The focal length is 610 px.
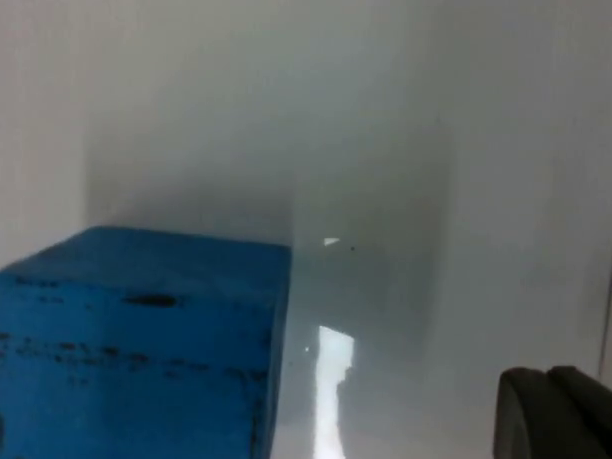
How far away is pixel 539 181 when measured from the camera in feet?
0.485

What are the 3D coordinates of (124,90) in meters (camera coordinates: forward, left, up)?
(0.152, 0.044, 0.034)

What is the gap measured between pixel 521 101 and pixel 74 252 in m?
0.106

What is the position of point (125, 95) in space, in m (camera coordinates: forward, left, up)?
(0.152, 0.044, 0.033)

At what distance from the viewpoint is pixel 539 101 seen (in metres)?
0.145

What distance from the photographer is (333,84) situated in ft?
0.485

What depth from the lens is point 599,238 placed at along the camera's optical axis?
0.488 feet

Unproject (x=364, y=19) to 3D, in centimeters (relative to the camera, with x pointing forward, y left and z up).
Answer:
(14.5, -1.4, 4.9)

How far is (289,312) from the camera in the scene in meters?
0.156

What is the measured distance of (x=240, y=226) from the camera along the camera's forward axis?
154 mm

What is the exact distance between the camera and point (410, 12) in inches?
5.69

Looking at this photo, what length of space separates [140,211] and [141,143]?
1.7 cm

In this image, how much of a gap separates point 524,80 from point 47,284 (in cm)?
11.3

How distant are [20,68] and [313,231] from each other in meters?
0.082

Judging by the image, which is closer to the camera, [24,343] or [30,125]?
[24,343]

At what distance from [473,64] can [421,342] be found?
69 millimetres

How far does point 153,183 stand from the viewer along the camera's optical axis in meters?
0.154

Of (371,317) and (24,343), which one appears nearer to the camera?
(24,343)

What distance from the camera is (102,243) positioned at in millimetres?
137
